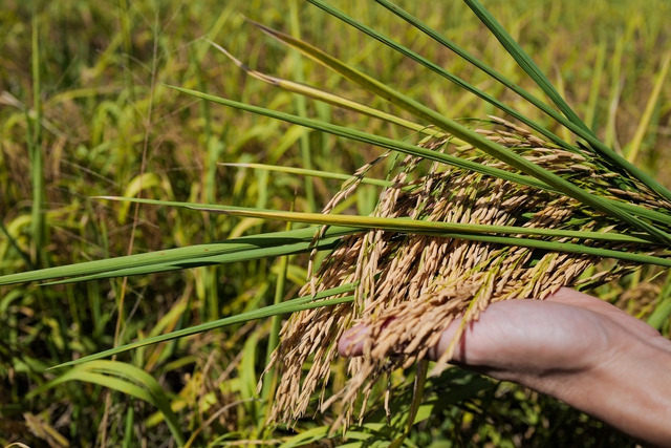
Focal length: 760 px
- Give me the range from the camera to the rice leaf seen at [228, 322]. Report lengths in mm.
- Close to 474 mm.
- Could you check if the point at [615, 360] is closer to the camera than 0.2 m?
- no
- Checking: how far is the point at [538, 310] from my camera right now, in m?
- Around 0.512 m.
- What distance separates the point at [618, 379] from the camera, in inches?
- That's 20.6 in.
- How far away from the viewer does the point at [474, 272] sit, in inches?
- Around 19.8 in.
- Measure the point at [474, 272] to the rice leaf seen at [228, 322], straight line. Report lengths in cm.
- It's about 16.5 cm.
